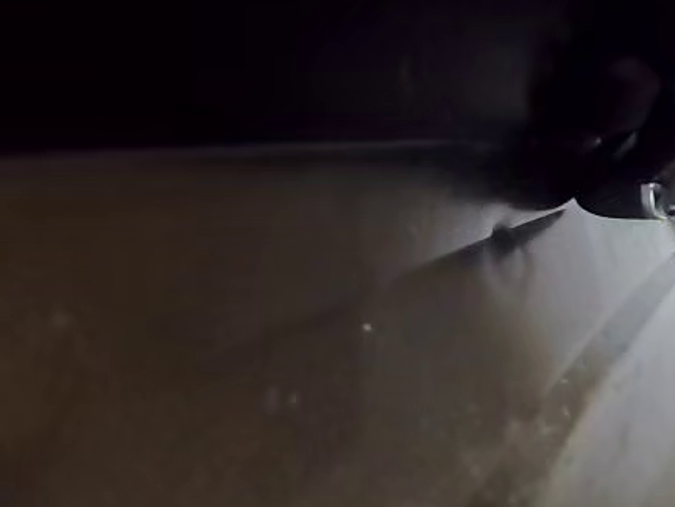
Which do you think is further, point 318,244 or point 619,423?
point 619,423

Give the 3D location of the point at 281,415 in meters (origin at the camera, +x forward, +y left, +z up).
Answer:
(0.052, 0.006, -0.017)

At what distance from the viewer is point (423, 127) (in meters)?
0.072

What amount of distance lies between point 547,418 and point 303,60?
0.220 ft

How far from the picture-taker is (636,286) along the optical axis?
4.29 inches

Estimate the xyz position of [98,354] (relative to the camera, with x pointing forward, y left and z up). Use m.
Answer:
(0.044, 0.020, -0.008)

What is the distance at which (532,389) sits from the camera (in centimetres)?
7.8

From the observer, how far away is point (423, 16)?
0.063 m

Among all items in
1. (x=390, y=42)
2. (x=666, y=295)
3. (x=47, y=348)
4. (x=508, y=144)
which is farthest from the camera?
(x=666, y=295)

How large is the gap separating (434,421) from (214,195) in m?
0.040

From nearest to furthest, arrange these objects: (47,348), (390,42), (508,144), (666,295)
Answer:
(47,348) < (390,42) < (508,144) < (666,295)

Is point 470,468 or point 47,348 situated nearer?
point 47,348

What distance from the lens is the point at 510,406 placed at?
7.4 centimetres

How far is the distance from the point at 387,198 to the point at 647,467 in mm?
77

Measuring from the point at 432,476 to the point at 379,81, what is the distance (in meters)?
0.052

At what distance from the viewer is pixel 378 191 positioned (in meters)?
0.067

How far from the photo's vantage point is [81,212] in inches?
1.83

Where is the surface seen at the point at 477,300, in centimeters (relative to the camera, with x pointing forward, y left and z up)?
(7.6, -2.3, -0.8)

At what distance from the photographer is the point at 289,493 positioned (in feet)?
0.164

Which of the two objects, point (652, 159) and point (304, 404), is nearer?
point (304, 404)

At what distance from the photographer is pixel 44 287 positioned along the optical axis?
0.142 feet

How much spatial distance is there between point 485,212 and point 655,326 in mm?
63

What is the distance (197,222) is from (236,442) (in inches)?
0.87
